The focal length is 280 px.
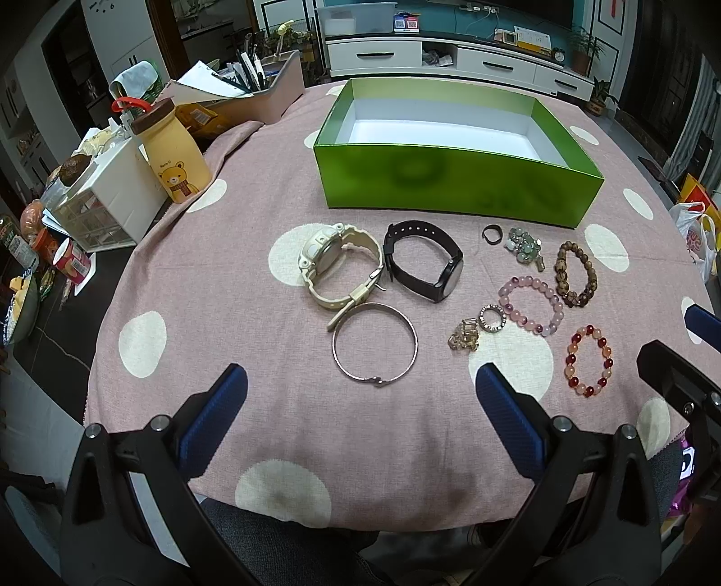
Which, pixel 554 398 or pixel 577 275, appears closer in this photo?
pixel 554 398

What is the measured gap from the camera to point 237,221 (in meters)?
0.27

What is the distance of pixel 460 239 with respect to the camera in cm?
23.4

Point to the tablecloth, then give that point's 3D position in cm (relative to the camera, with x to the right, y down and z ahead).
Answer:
(225, 279), at (-12.3, -0.5, 23.3)

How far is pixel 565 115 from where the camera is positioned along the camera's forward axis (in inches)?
15.62

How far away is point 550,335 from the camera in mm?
179

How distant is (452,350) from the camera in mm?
184

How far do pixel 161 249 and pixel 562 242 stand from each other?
444mm

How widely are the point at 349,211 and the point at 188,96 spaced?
12.41 inches

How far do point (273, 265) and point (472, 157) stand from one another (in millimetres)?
192

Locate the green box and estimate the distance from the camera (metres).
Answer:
(455, 185), 0.220 metres

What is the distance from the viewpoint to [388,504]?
133mm

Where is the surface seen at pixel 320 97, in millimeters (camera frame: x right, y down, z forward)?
(-76, -361, 440)

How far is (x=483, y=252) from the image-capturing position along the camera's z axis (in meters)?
0.23

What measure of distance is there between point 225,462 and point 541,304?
27.3 cm

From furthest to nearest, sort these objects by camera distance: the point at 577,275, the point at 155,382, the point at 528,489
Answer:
the point at 577,275, the point at 155,382, the point at 528,489

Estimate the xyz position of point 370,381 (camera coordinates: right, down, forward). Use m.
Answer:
(0.007, 0.064, 0.177)

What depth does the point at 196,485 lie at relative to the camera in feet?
0.46

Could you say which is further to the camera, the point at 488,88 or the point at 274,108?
the point at 274,108
